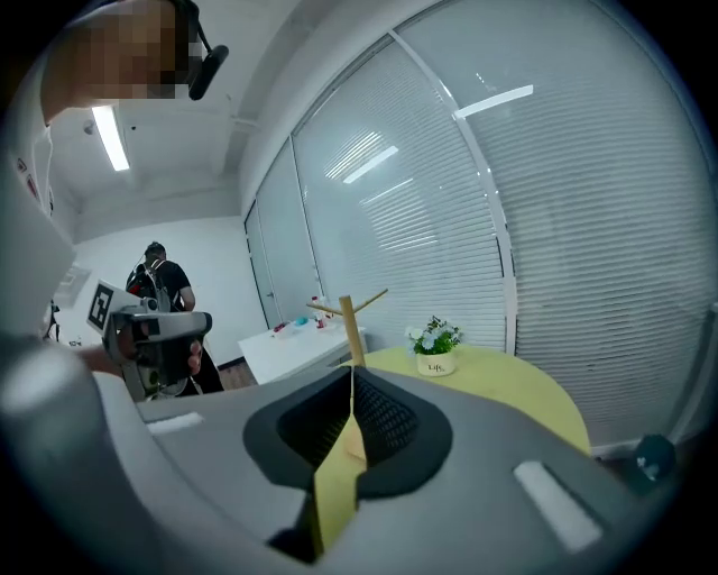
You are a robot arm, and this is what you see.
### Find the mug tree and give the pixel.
<351, 320>

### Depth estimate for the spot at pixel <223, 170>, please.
86.4 inches.

